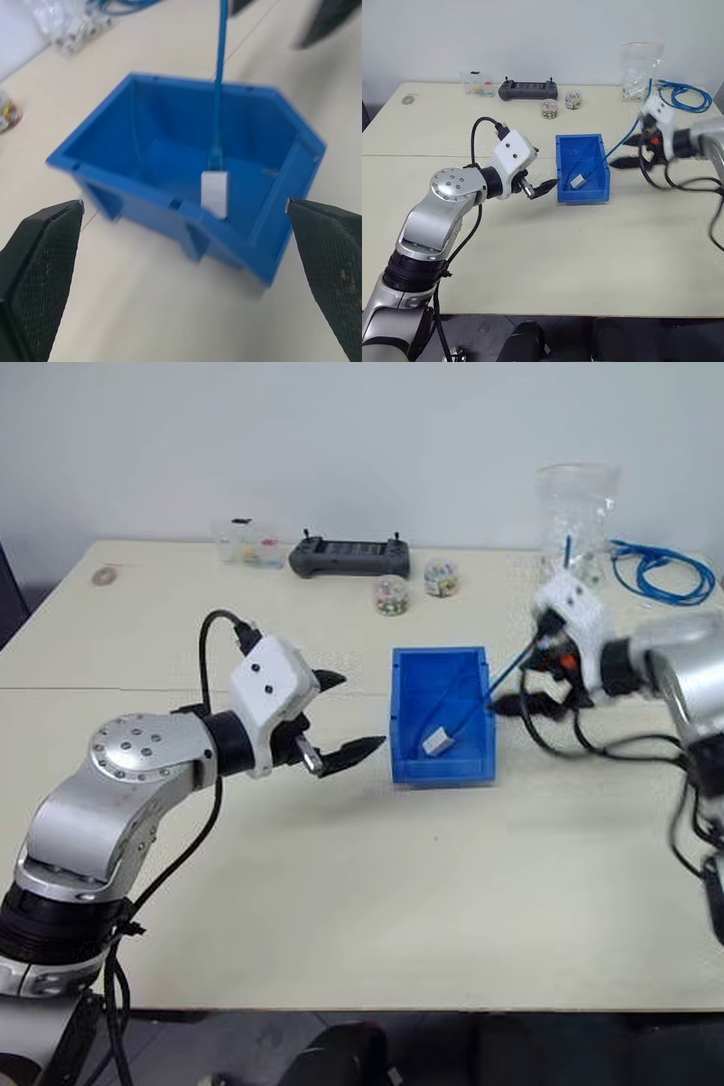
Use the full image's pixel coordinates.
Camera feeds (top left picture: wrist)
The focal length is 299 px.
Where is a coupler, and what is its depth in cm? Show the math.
Position in the image: (213, 192)
Edge pixels: (200, 195), (227, 195)
Apparent span = 227 - 200 = 27 px
Physical span ≈ 2.2 cm
Distance from the camera = focal length × physical span / apparent span = 299 × 2.2 / 27 = 24.4 cm
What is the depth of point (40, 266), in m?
0.068
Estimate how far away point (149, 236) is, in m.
0.275
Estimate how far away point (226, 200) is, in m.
0.250
